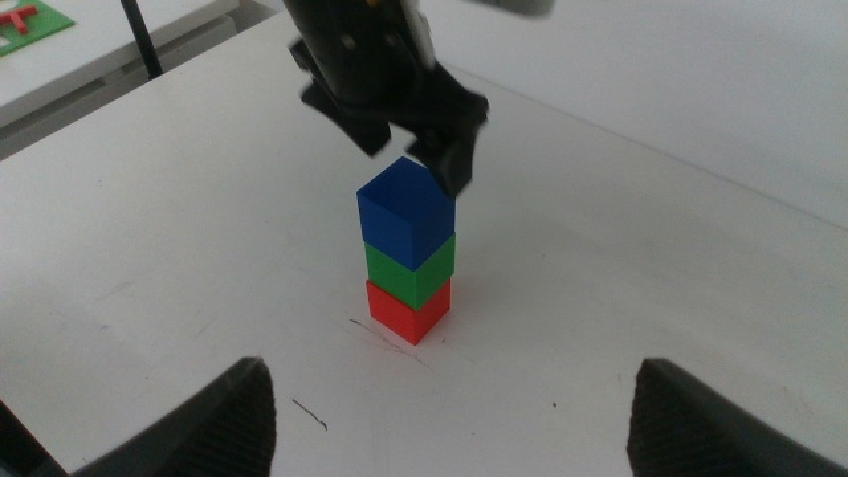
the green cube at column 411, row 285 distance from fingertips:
31.1 centimeters.
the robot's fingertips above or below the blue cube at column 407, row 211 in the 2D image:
Below.
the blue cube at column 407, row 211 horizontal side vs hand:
Left.
